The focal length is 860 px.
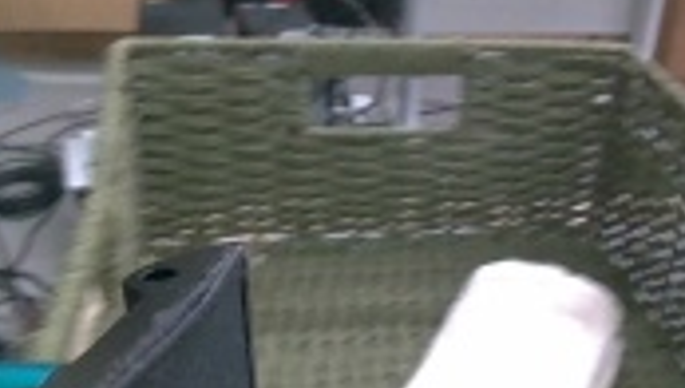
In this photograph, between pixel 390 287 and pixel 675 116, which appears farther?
pixel 390 287

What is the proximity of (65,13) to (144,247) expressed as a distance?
220.5cm

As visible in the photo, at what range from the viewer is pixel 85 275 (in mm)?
263

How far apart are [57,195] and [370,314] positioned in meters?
1.612

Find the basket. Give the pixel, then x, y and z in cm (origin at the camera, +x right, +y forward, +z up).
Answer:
(378, 156), at (2.1, 46.5, 2.0)

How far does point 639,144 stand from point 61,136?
194.4 cm

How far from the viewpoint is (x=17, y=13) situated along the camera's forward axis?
2.502m

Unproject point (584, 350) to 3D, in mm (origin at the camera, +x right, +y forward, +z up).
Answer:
(107, 367, -69)

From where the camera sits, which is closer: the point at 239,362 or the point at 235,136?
the point at 239,362

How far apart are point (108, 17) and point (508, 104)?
2225 millimetres

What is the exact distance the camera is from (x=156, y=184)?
456 mm

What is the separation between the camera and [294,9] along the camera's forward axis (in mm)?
1964

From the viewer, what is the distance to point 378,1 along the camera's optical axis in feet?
8.958

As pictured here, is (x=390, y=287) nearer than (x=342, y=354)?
No

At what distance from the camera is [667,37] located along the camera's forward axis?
2.438 metres

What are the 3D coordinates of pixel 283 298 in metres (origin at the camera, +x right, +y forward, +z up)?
(-0.028, 0.438, -0.053)

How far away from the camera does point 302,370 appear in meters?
0.390

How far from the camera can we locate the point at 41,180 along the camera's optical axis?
197.2 centimetres
